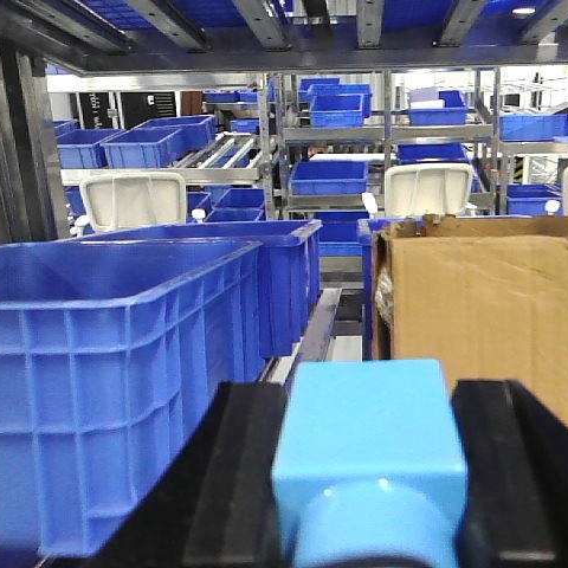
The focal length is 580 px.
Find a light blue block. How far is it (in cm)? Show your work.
Location: (369, 473)
Edge pixels: (273, 463), (464, 463)
Span in pixels = 464 - 273 = 191 px
Actual span ≈ 2.7 cm
Depth = focal length × actual span / span in pixels = 580 × 2.7 / 191 = 8.2 cm
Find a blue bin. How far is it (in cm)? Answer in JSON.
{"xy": [111, 352], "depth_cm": 31.0}
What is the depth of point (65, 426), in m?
0.32
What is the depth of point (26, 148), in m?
0.95
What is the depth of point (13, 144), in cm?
94.0
